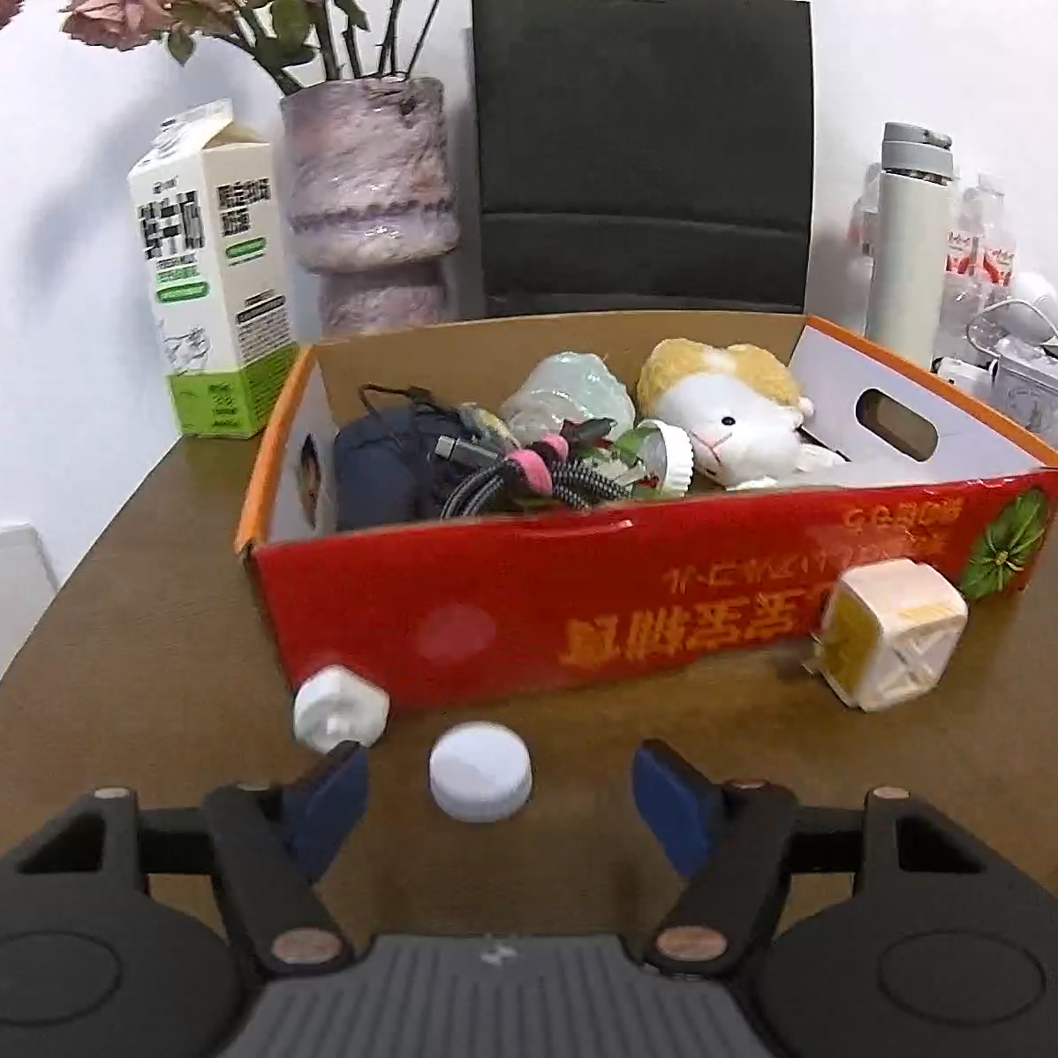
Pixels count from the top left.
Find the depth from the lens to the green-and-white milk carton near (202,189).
312 mm.

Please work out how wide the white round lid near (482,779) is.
29 mm.

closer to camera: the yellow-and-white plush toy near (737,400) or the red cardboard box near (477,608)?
The red cardboard box.

